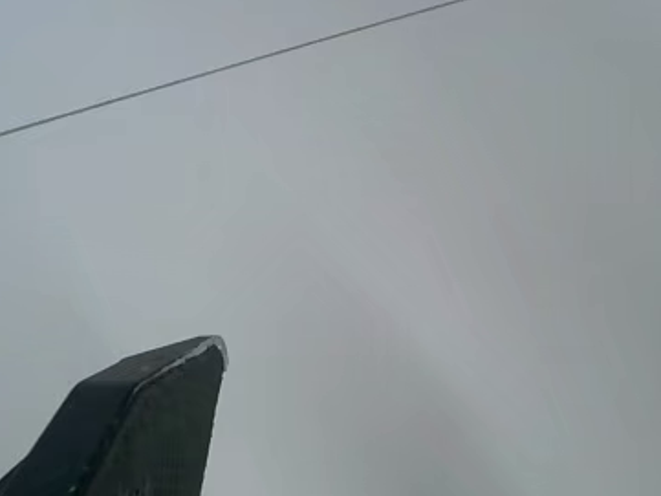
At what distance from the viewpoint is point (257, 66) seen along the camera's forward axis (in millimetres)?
268

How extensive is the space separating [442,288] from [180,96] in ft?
0.390

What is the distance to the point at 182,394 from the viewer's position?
8.5cm

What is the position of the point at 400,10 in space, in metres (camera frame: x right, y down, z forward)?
(0.028, -0.095, 0.295)

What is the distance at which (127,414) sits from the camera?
71 mm

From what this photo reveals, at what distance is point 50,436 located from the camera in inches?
2.74

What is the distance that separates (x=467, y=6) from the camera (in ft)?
0.976

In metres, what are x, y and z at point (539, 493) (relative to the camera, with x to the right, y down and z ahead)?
(0.046, 0.055, 0.155)

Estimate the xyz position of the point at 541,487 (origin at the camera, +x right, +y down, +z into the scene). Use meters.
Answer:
(0.047, 0.054, 0.156)

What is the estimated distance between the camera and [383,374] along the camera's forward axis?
0.178 meters

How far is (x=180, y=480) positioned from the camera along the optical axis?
0.270 ft

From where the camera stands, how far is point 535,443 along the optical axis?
0.163 metres

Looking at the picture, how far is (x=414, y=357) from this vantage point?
7.14 inches
